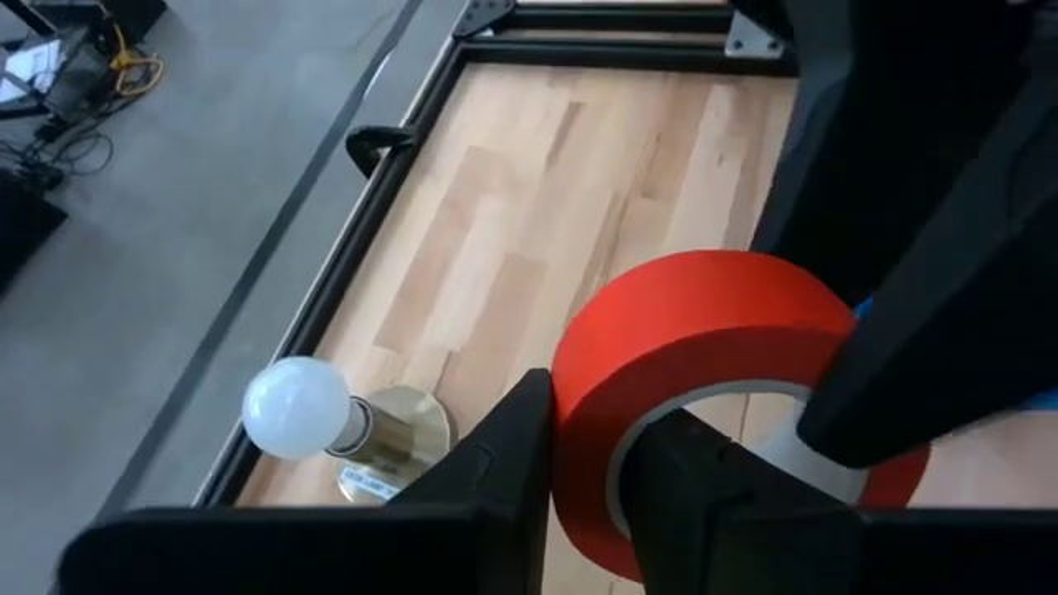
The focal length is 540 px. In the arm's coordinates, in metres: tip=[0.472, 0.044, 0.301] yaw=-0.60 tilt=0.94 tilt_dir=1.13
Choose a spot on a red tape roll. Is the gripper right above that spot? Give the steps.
Red tape roll: at (726, 357)
Where the gripper would land: (583, 395)
Gap right in the image ~ 0.025 m
Gap up in the image ~ -0.008 m (as if seen from straight overhead; perspective puts the point's pixel above the landing spot)
Image right, in the arm's axes = (cos(yaw), sin(yaw)) = (cos(-0.60), sin(-0.60)) = (0.825, -0.565)
Image up, in the arm's axes = (-sin(yaw), cos(yaw)) = (0.565, 0.825)
Move = gap right * image right + gap up * image up = 0.025 * (0.825, -0.565) + (-0.008) * (0.565, 0.825) = (0.016, -0.021) m
Goal = tip + move = (0.472, 0.044) + (0.016, -0.021) = (0.488, 0.023) m
Length of the move = sqrt(0.016**2 + (-0.021)**2) = 0.026 m
Lined up (within 0.02 m)? 0.026 >= 0.02, so no
